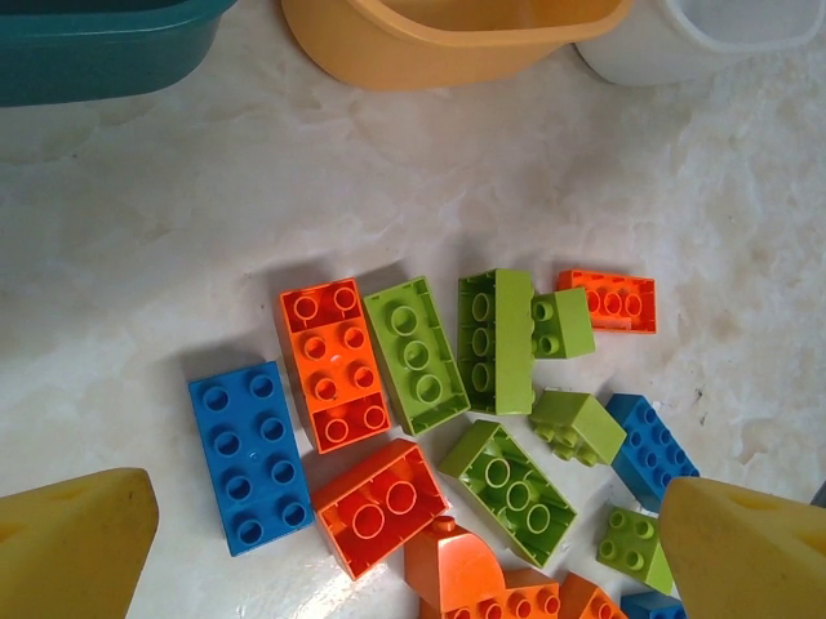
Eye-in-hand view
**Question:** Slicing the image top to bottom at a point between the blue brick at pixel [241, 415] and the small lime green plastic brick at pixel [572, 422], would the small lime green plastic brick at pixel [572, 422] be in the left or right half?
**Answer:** right

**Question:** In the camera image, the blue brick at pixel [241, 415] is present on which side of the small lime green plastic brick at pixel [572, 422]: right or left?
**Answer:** left

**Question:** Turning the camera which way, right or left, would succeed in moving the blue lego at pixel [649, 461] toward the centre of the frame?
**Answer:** right

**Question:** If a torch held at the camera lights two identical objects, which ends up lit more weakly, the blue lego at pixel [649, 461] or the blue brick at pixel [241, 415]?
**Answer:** the blue lego

